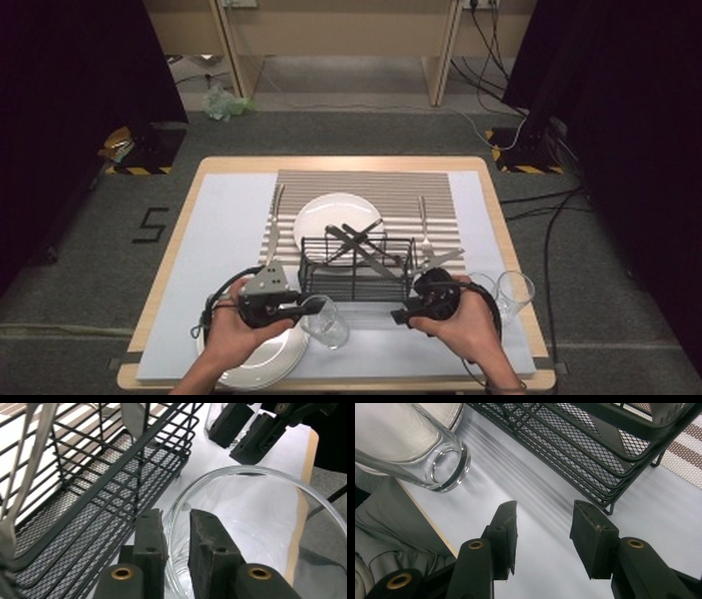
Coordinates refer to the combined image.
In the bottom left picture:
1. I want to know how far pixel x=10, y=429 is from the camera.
About 0.292 m from the camera.
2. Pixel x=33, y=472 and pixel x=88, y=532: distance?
0.105 m
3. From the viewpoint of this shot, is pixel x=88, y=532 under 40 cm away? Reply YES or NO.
YES
